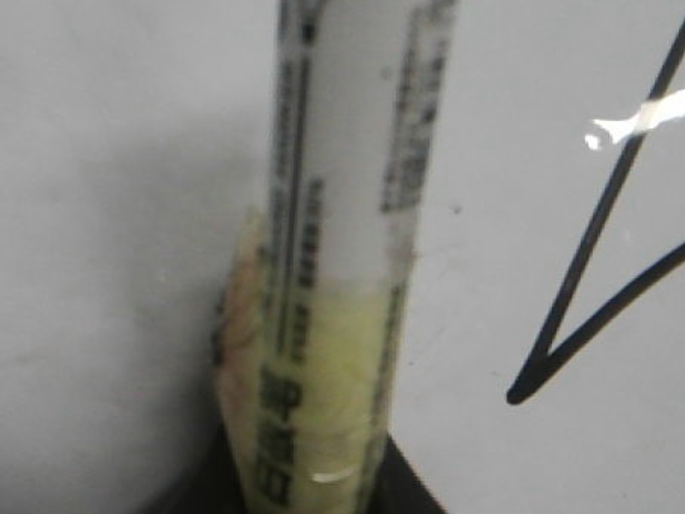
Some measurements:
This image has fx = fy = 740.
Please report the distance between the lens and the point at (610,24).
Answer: Approx. 5.5 inches
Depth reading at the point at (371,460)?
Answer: Approx. 3.8 inches
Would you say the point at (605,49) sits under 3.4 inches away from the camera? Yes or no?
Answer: No
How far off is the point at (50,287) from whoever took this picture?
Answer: Approx. 4.4 inches
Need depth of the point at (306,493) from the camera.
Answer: Approx. 3.6 inches
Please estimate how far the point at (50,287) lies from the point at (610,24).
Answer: Approx. 4.2 inches
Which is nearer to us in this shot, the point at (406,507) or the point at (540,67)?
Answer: The point at (406,507)
